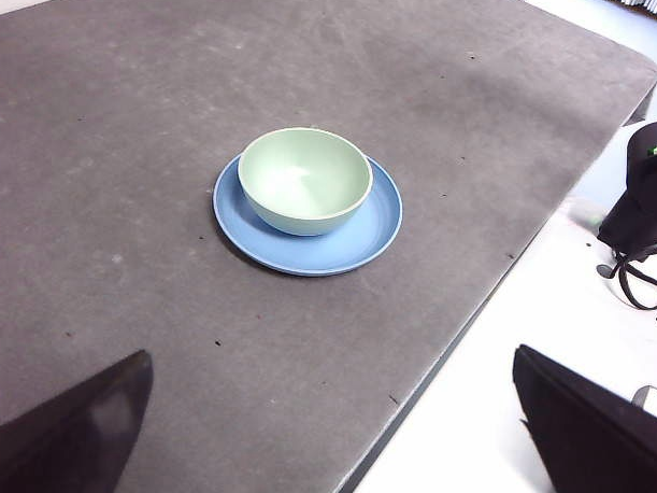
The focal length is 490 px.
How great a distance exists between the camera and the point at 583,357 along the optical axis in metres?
0.460

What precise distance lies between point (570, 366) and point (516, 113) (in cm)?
40.7

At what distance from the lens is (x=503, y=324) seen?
1.566 ft

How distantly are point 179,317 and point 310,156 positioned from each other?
23.2 centimetres

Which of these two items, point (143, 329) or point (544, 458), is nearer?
point (544, 458)

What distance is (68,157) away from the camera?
0.558m

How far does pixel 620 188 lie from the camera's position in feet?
2.071

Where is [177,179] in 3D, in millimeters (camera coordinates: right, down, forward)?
(-170, -76, 555)

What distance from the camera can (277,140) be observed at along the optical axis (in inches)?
21.27

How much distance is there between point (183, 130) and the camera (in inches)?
24.05

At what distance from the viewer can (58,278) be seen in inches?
17.96

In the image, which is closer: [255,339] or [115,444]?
[115,444]

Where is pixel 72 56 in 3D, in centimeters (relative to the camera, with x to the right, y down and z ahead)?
(-35.4, -26.3, 68.3)

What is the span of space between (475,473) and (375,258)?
0.218m

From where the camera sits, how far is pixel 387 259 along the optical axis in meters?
0.513

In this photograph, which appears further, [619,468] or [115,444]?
[115,444]

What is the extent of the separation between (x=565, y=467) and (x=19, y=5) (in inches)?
36.85

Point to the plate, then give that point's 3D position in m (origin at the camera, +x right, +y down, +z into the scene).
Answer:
[375, 227], at (0.051, -0.020, 0.526)
